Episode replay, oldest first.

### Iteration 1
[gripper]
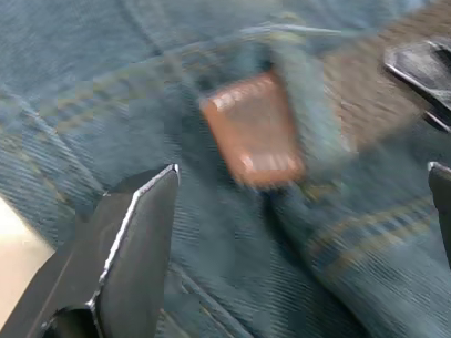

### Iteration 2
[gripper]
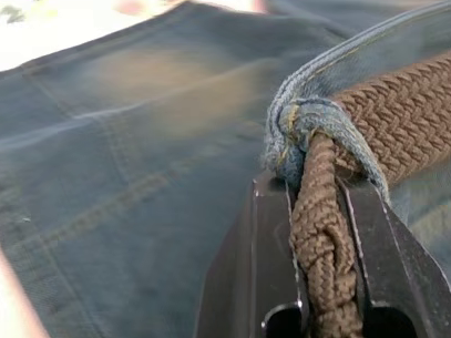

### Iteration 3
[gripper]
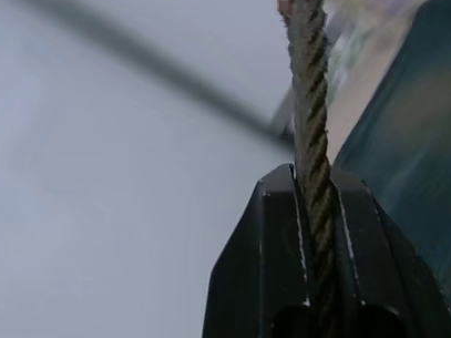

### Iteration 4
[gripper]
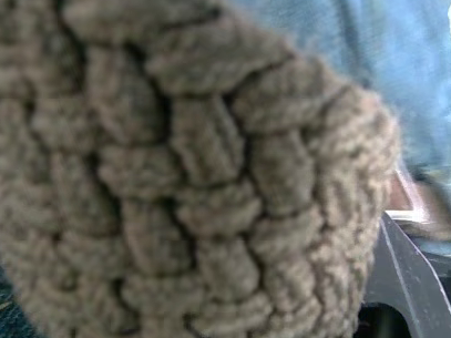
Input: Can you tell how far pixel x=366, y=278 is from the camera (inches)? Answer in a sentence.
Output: Measured from the camera, pixel x=366, y=278 is 2.4 in away.
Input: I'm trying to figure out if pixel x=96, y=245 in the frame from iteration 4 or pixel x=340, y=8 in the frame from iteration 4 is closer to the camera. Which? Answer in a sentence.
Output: Of pixel x=96, y=245 in the frame from iteration 4 and pixel x=340, y=8 in the frame from iteration 4, nearest the camera position is pixel x=96, y=245 in the frame from iteration 4.
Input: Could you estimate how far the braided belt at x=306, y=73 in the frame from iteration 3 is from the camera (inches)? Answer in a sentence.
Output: Looking through the camera, the braided belt at x=306, y=73 in the frame from iteration 3 is about 2.8 in away.
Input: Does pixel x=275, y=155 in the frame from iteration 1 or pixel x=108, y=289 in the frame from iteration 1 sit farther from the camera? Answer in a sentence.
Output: Of the pair pixel x=275, y=155 in the frame from iteration 1 and pixel x=108, y=289 in the frame from iteration 1, the one farther out is pixel x=275, y=155 in the frame from iteration 1.
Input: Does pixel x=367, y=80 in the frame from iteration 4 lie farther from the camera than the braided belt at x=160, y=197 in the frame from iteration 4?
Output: yes
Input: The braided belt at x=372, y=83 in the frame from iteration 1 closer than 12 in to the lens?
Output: yes
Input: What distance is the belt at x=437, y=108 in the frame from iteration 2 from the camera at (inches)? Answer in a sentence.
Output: The belt at x=437, y=108 in the frame from iteration 2 lies at roughly 4.5 in from the camera.
